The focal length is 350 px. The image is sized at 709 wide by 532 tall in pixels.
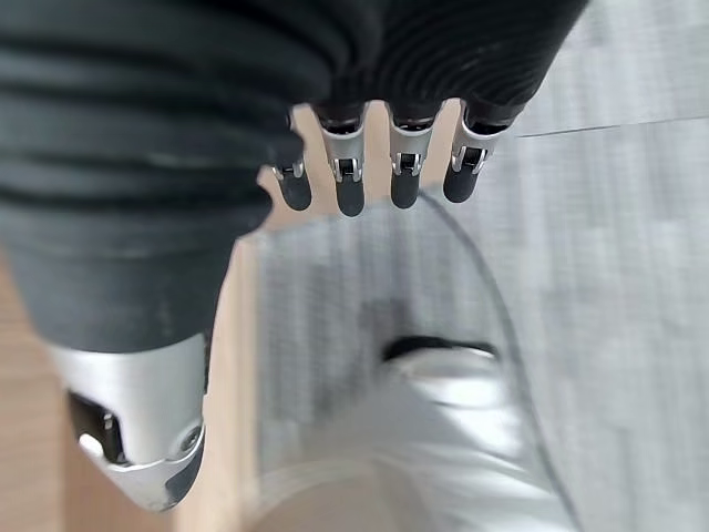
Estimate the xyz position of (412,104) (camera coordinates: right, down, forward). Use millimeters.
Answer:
(18, -43, 85)

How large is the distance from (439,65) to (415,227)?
1.910 feet

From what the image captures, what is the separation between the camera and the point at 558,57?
2.034 ft

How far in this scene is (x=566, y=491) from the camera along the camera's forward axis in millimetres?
541

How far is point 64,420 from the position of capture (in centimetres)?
62.6

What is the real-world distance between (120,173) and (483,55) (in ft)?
0.23

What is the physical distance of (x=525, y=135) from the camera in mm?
617

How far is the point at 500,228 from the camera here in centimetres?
61.2

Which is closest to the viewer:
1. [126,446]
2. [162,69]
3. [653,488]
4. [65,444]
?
[162,69]

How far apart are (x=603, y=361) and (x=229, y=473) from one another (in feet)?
2.09

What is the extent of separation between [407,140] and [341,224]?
522 millimetres

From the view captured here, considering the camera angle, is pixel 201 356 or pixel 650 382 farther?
pixel 650 382

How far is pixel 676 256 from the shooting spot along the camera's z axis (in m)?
0.56

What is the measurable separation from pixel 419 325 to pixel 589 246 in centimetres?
31.1

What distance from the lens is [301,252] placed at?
26.44 inches

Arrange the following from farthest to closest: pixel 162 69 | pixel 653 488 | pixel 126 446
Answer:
pixel 653 488
pixel 126 446
pixel 162 69

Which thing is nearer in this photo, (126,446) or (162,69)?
(162,69)

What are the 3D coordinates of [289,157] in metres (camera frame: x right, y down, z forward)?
(-0.009, -0.024, 0.069)

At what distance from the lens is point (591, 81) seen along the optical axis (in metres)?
0.61

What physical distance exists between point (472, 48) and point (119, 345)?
83mm

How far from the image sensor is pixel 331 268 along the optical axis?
65.7 centimetres

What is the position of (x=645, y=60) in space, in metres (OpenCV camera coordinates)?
(0.534, -0.383, 0.593)

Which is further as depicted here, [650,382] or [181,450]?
[650,382]
